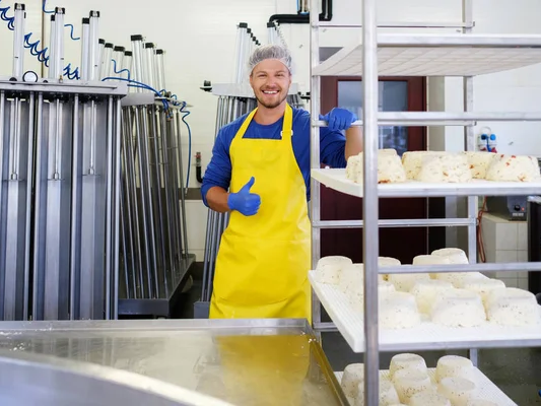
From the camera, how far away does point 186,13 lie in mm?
4633

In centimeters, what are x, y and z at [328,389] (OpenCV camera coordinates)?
(12, 38, 106)

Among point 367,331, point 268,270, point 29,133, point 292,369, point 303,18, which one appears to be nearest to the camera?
point 367,331

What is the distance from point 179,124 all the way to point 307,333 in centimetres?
332

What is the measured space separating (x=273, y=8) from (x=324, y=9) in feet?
1.56

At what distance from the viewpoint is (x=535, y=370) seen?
289 centimetres

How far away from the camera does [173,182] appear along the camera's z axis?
13.9 feet

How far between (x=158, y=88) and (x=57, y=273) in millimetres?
1943

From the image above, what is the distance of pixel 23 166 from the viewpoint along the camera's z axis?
2.46 m

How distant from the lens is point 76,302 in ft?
8.33

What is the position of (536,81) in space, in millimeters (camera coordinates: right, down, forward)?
(2256, -1029, 4476)

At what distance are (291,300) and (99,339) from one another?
91cm

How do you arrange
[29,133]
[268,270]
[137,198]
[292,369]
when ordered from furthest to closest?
[137,198], [29,133], [268,270], [292,369]

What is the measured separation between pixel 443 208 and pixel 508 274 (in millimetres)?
752

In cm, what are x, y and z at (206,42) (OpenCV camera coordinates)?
(-56, -142, 464)

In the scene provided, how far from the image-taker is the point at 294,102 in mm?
3591

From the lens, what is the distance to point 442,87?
4.44m

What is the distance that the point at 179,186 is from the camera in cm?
471

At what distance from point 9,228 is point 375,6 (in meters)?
2.14

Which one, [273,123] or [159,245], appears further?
[159,245]

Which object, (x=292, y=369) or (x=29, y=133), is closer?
(x=292, y=369)

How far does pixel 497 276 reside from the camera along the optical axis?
4.19 m

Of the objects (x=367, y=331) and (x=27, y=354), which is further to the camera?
(x=27, y=354)
